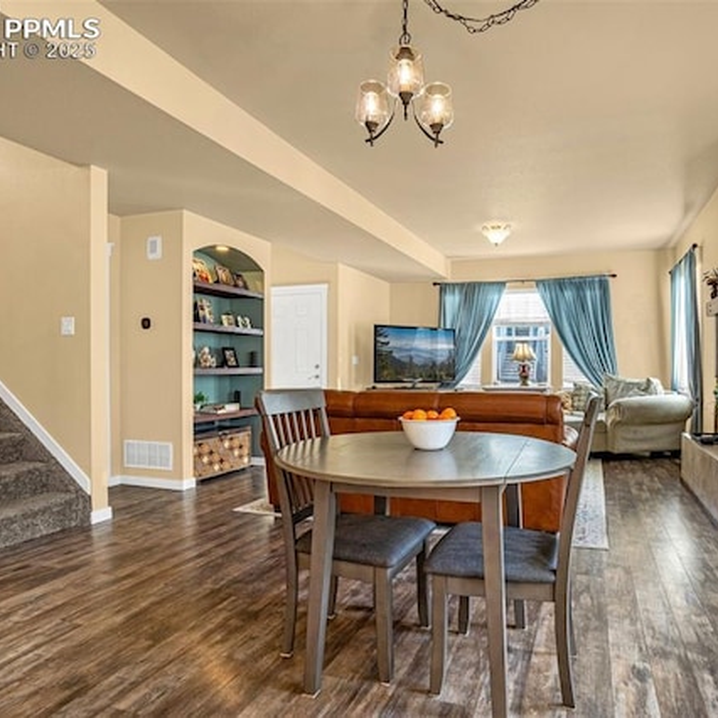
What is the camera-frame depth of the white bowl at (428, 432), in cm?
193.8
